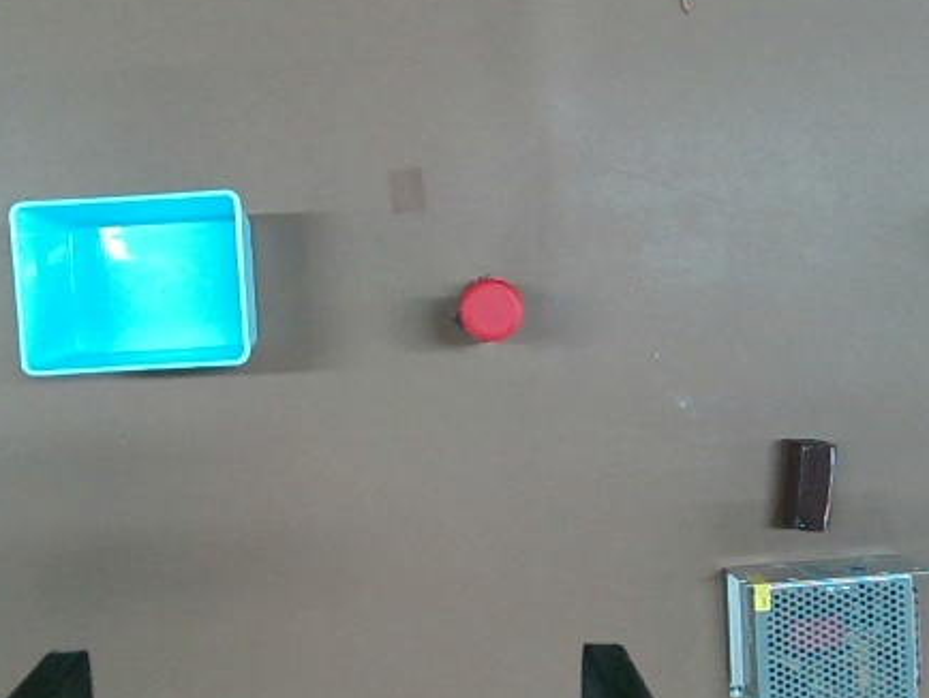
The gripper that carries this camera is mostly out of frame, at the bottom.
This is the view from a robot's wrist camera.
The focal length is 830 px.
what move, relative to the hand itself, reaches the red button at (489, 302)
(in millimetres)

In the tool frame, the red button at (489, 302) is offset from the fingertips by 68 mm right, 63 mm up and 354 mm forward.

